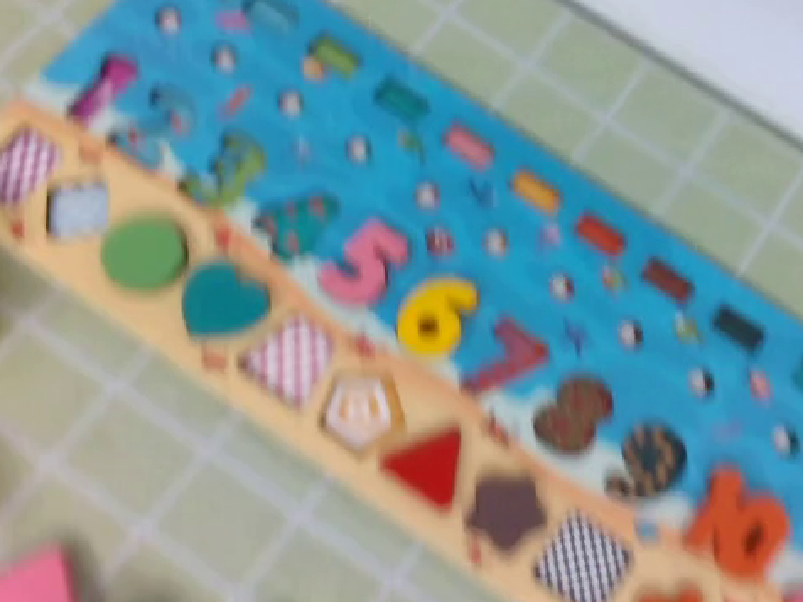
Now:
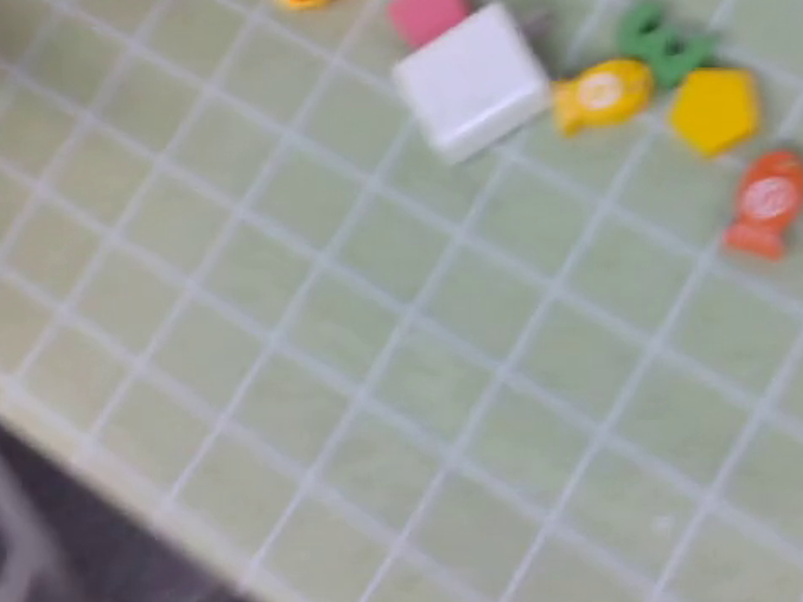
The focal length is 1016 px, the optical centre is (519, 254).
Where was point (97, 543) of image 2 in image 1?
out of view
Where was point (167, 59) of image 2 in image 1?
out of view
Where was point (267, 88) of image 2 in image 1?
out of view
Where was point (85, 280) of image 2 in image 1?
out of view
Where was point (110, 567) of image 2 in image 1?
out of view
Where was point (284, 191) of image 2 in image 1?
out of view
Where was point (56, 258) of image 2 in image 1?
out of view
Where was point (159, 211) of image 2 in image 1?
out of view
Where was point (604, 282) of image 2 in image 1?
out of view
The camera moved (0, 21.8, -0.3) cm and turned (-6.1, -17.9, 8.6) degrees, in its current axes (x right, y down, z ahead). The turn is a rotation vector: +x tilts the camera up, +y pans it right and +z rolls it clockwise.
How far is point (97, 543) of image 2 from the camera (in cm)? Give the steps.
Match in image 1: out of view, so can't triangulate
Depth ≈ 46.3 cm
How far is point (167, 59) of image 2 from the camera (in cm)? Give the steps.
Match in image 1: out of view, so can't triangulate
Depth ≈ 49.3 cm
